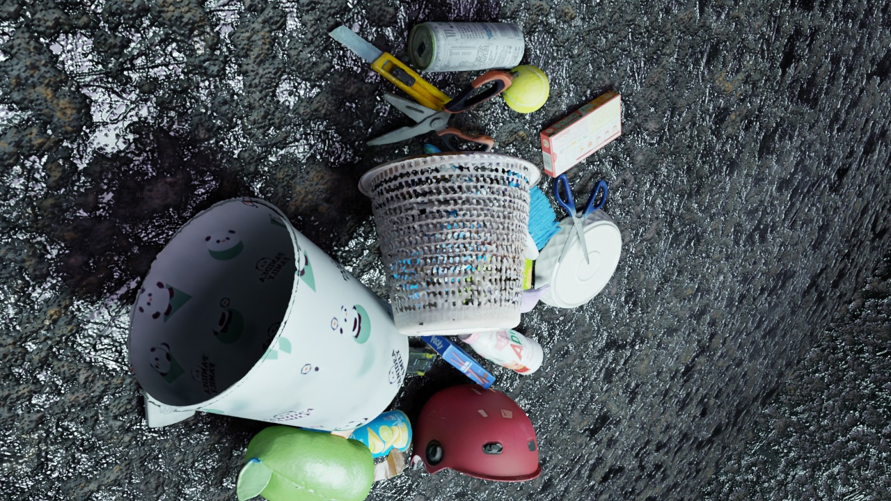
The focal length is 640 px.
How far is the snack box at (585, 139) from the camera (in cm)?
102.9
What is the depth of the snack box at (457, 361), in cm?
104.6
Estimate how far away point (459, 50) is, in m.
0.770
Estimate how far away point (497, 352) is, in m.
1.095
